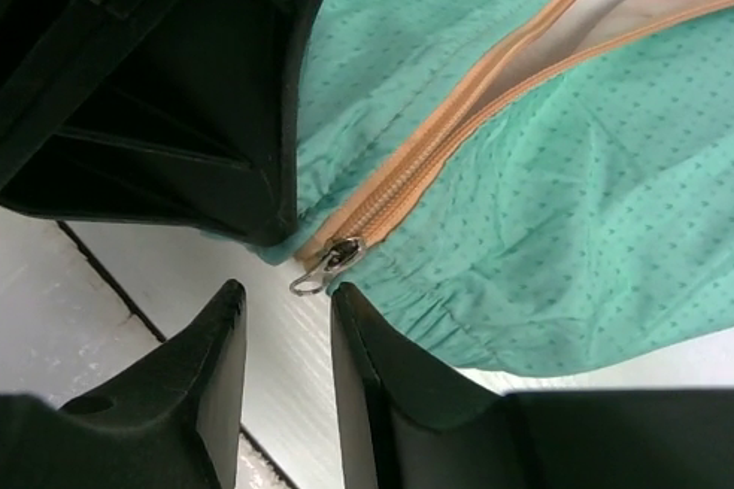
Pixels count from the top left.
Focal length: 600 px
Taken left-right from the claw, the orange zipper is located 2.5 cm right.
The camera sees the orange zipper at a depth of 16.2 cm.
